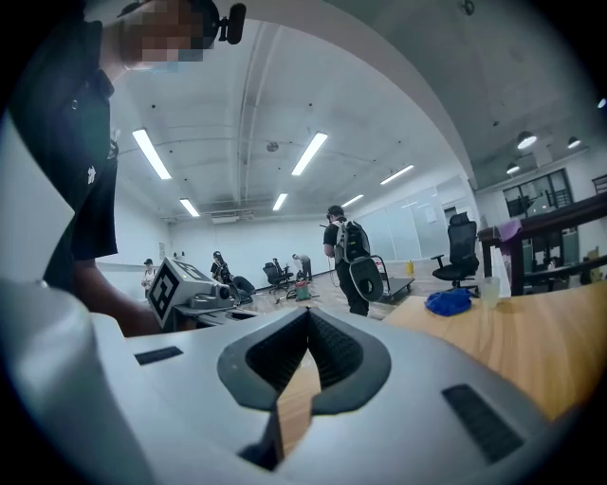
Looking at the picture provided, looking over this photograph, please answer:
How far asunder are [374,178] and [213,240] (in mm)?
6605

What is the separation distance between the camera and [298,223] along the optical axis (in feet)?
19.707

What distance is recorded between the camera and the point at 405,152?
3.712 metres

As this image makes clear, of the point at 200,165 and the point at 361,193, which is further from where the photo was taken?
the point at 361,193

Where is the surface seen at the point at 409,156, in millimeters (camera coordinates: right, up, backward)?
(3447, 2787, -3876)

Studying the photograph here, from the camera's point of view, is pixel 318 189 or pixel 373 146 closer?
pixel 373 146

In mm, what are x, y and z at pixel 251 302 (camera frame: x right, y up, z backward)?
(-1596, -1834, -3748)

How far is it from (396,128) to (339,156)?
1728mm

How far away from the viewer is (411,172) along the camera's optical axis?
13.529ft

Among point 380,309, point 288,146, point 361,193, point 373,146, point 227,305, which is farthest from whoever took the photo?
point 361,193

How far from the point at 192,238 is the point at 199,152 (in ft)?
11.372

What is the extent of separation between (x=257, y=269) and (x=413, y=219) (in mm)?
5918

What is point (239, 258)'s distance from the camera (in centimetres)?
494.0

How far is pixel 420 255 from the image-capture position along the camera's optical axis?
13.682 ft

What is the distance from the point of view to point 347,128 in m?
2.721

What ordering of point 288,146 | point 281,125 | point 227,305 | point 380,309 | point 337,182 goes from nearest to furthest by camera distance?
point 227,305 → point 380,309 → point 281,125 → point 288,146 → point 337,182

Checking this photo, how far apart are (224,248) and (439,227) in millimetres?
7308

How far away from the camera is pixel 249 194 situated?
14.872 ft

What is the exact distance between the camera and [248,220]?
17.329ft

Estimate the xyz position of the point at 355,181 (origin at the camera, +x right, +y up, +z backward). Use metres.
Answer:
(1.882, 2.275, -5.314)

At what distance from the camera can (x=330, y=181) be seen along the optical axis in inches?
196.39

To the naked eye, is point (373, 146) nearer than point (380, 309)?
No

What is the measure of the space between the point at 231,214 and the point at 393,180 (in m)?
6.095
